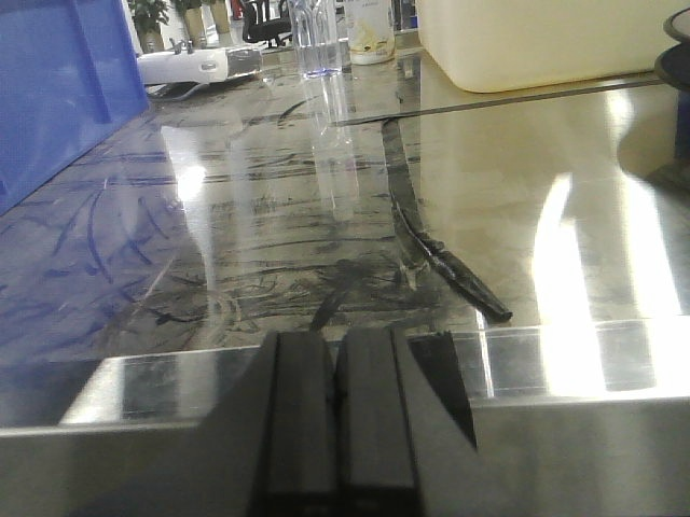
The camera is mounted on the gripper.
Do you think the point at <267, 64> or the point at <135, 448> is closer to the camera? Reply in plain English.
Between the point at <135, 448> and the point at <267, 64>, the nearer to the camera turns out to be the point at <135, 448>.
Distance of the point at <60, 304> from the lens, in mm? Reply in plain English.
The point at <60, 304> sits 293 mm from the camera.
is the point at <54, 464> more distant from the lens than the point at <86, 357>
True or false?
False.
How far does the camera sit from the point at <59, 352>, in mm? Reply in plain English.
Along the camera's viewing axis, the point at <59, 352> is 255 mm out.
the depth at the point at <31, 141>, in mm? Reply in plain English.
Measured from the camera, the point at <31, 141> is 460 mm away.
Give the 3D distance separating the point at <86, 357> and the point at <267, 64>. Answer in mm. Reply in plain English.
A string stretched from the point at <86, 357> to the point at <267, 64> would measure 693 mm.
